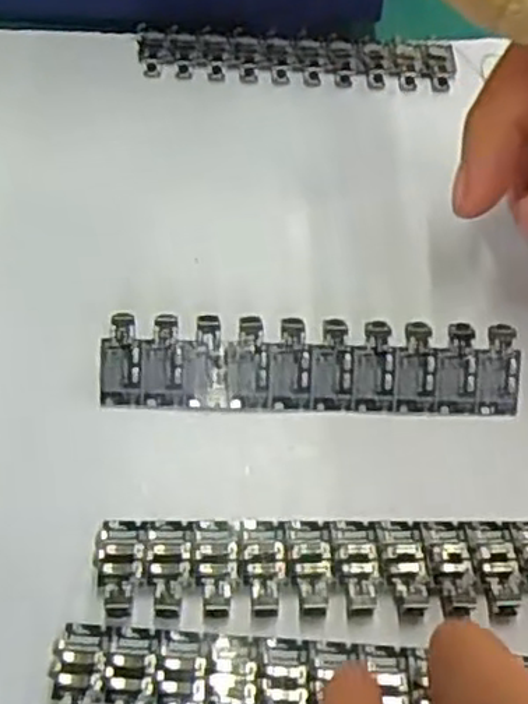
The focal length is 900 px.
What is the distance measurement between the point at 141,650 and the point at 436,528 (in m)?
0.076

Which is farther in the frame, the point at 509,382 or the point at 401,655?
the point at 509,382

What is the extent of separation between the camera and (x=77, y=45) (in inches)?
12.35

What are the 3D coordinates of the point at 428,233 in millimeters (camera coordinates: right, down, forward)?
(50, -36, 277)

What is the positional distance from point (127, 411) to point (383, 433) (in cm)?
6.8

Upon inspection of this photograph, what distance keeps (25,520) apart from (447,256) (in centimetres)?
14.3

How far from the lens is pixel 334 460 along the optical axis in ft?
0.758

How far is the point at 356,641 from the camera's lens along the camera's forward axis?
0.206 m

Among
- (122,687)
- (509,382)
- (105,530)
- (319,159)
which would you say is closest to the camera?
(122,687)

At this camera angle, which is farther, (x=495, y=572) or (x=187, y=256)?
(x=187, y=256)

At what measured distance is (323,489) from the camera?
227mm

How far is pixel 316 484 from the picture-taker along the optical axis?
0.746 ft

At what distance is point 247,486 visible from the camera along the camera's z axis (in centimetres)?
22.6

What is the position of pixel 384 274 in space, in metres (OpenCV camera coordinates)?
(0.036, -0.023, 0.269)

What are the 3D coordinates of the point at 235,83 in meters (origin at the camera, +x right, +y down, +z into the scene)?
(-0.010, -0.093, 0.307)

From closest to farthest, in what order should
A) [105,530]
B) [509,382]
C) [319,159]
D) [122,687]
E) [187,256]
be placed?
[122,687], [105,530], [509,382], [187,256], [319,159]

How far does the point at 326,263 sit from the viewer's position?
0.272 metres

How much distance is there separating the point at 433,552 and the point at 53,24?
0.224 metres

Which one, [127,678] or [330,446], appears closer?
[127,678]

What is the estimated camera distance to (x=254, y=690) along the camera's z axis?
19.7 centimetres

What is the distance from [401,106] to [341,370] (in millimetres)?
115

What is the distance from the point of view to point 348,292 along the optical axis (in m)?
0.265

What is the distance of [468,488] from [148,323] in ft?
0.302
